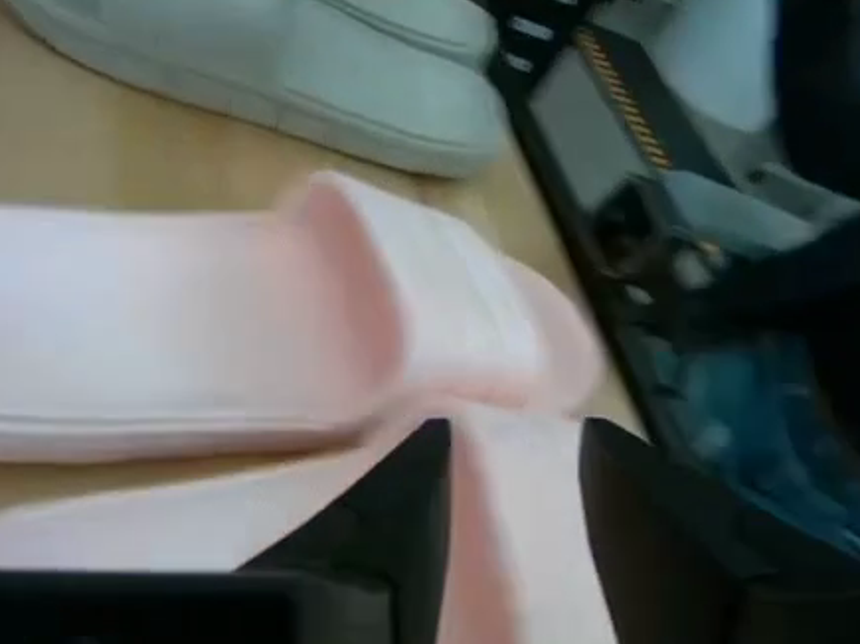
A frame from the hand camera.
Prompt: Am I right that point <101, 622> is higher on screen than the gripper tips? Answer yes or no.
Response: no

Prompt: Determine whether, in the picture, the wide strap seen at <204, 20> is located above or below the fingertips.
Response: above

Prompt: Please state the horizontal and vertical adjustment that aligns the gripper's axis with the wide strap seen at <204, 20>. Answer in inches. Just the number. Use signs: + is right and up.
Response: (-4.3, 3.5)

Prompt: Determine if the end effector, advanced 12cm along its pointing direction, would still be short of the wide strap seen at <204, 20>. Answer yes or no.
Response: yes

